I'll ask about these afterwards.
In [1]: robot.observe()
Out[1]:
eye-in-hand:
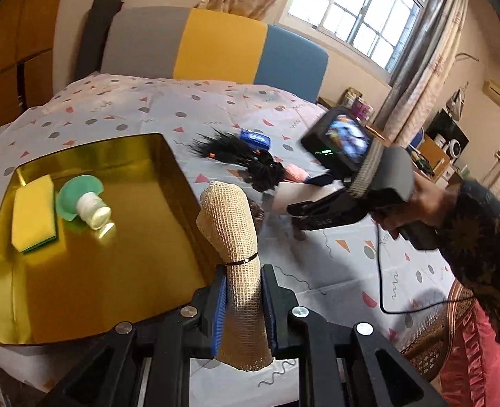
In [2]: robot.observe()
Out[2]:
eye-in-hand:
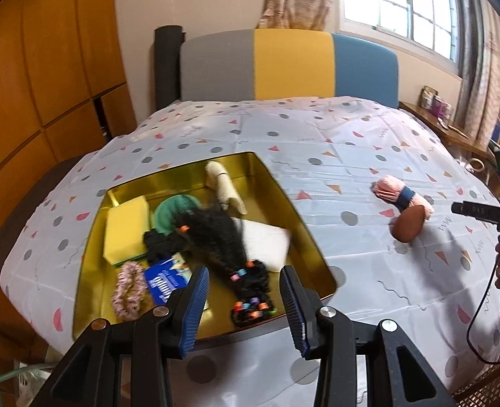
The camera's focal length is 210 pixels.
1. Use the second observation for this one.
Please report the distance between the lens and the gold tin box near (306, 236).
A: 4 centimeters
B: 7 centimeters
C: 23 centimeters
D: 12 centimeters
C
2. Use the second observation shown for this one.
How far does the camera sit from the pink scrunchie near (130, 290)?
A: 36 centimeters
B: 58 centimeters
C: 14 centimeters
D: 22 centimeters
D
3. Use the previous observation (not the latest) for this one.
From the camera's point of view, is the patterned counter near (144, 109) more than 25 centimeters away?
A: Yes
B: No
A
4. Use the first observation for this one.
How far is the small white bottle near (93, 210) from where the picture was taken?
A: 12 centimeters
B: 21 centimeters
B
